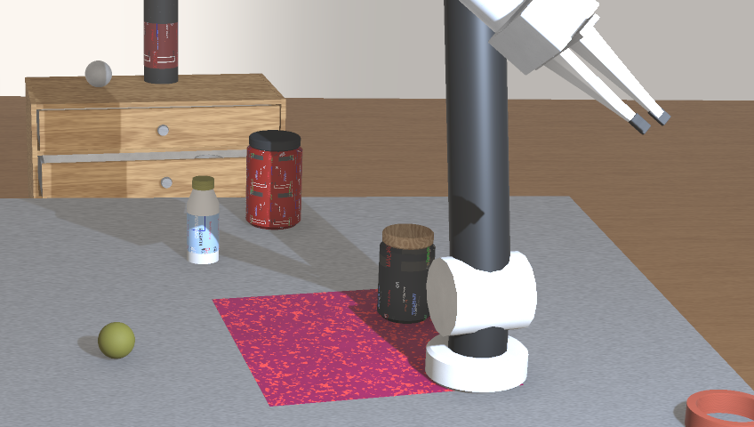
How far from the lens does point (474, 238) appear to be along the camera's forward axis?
1693 millimetres

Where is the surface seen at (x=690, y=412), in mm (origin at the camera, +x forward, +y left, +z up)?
(1634, -337, -214)

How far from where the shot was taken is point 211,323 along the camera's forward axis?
6.193 ft

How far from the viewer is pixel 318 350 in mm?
1815

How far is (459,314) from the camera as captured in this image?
168.1cm

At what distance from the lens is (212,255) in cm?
210.3

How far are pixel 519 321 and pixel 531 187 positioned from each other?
3.539 metres

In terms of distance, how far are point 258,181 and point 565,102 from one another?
14.542 feet

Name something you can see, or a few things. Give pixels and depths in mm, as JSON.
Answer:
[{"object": "bottle", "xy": [203, 221], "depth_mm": 2083}, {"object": "ball", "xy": [116, 340], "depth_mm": 1744}]

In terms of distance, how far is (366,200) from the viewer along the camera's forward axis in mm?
2431

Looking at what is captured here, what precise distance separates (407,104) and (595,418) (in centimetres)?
477.8

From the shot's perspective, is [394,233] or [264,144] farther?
[264,144]

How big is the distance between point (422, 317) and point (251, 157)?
462 millimetres

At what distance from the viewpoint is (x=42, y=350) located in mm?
1784

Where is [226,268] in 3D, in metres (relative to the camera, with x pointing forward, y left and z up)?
(2.089, 0.207, -0.075)

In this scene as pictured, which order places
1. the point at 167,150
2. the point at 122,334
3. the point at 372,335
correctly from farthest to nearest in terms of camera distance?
1. the point at 167,150
2. the point at 372,335
3. the point at 122,334

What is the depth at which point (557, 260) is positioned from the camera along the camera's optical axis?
2.180 meters
